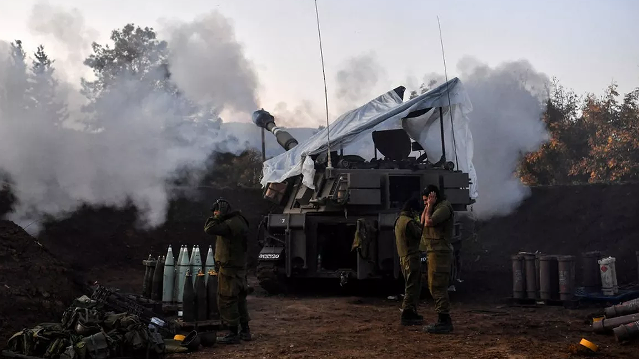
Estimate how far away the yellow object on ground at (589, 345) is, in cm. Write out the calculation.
Endpoints: (580, 340), (597, 349)
Real span: about 21.3 cm
Span in pixels = sqrt((597 - 580)^2 + (349 - 340)^2) = 19 px
Focal length: about 650 px
Depth = focal length * real span / span in pixels = 650 * 21.3 / 19 = 728.7 cm
